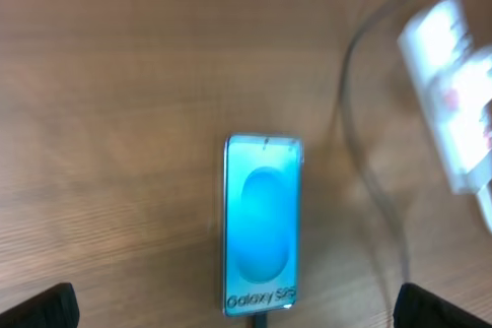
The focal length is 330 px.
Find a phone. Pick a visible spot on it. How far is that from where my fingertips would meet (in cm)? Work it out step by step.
Where the fingertips would meet: at (237, 300), depth ~ 9.5 cm
Phone: at (263, 157), depth ~ 27.2 cm
Ahead = object depth - fingertip depth = 27.2 - 9.5 = 17.7 cm
Right of the fingertips ~ 2.0 cm
Down from the fingertips ~ -5.5 cm
Straight-line distance = sqrt(ahead**2 + right**2 + down**2) = sqrt(17.7**2 + 2.0**2 + (-5.5)**2) = 18.6 cm
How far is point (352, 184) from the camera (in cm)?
32.6
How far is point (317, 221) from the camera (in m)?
0.310
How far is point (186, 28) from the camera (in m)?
0.250
